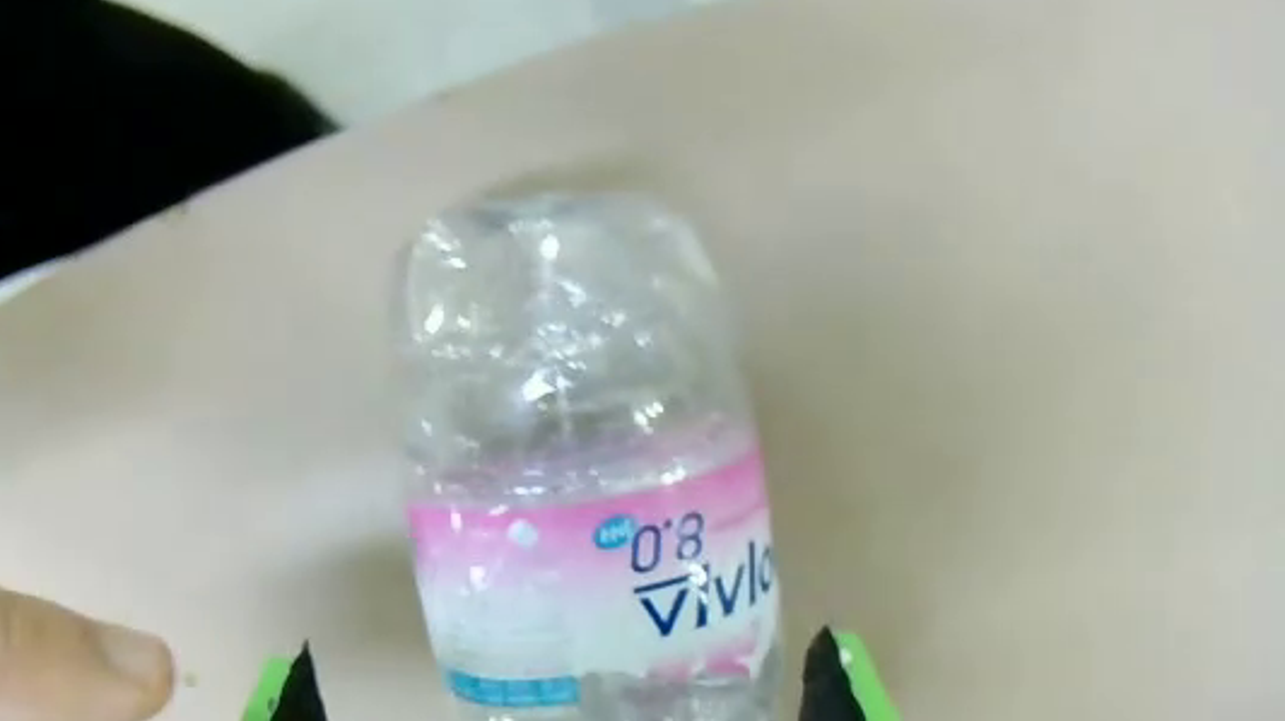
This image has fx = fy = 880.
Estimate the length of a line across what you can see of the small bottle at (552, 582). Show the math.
Real span: about 5.3 cm
Endpoints: (419, 596), (771, 560)
Span in pixels = sqrt((771 - 419)^2 + (596 - 560)^2) = 354 px
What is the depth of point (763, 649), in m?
0.130
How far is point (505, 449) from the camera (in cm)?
12.4
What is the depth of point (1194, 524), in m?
0.150
